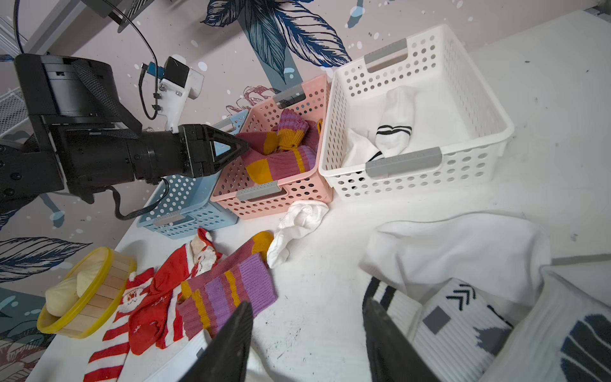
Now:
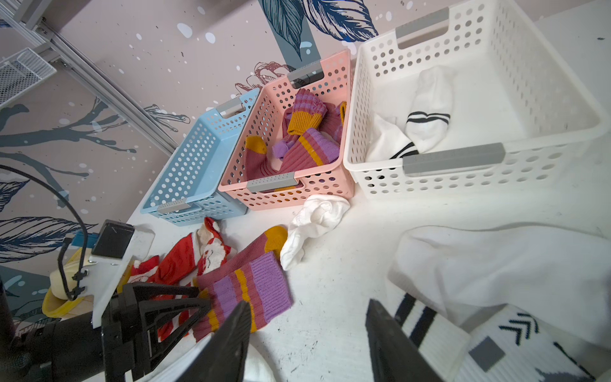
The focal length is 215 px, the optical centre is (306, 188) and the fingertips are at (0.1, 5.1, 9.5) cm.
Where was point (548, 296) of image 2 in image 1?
[484, 269]
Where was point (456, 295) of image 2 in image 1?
[414, 277]
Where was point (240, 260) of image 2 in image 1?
[229, 263]
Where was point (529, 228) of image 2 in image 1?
[470, 215]
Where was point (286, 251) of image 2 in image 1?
[272, 250]
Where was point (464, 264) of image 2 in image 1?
[420, 250]
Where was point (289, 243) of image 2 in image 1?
[274, 243]
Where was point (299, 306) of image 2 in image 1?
[284, 300]
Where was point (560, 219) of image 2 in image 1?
[496, 208]
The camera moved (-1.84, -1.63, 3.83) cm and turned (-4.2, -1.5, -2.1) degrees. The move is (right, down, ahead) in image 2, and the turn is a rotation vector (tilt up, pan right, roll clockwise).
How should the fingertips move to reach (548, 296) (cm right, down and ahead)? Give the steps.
Same point in image 1: (484, 269)
Lens distortion: small
With the camera's turn undone = (484, 269) rotated by (4.2, 1.5, 2.1) degrees = (486, 259)
Disparity in x = 486 − 548 = -62 px
Pixels from centre = 486 − 306 = 180 px
Depth = (focal length × move right − pixels from centre × move ahead) / disparity = (215 × (-1.84) − 180 × 3.83) / (-62) = (-395.6 − 689.4) / (-62) = -1085 / (-62) = 17.5 cm
Right of the camera ≈ 19.8 cm
Down from the camera ≈ 8.2 cm
Offset = (right, down, depth) − fingertips = (19.8, 8.2, 17.5) − (0.1, 5.1, 9.5) = (19.7, 3.1, 8.0) cm
Between the fingers? no
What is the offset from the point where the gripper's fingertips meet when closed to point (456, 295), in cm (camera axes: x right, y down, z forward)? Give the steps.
Same point in image 1: (414, 277)
Lens distortion: small
With the camera's turn undone = (414, 277) rotated by (4.2, 1.5, 2.1) degrees = (415, 264)
Disparity in x = 415 − 456 = -41 px
Pixels from centre = 415 − 306 = 109 px
Depth = (focal length × move right − pixels from centre × move ahead) / disparity = (215 × (-1.84) − 109 × 3.83) / (-41) = (-395.6 − 417.47) / (-41) = -813.07 / (-41) = 19.8 cm
Right of the camera ≈ 13.9 cm
Down from the camera ≈ 9.2 cm
Offset = (right, down, depth) − fingertips = (13.9, 9.2, 19.8) − (0.1, 5.1, 9.5) = (13.8, 4.1, 10.3) cm
Between the fingers? no
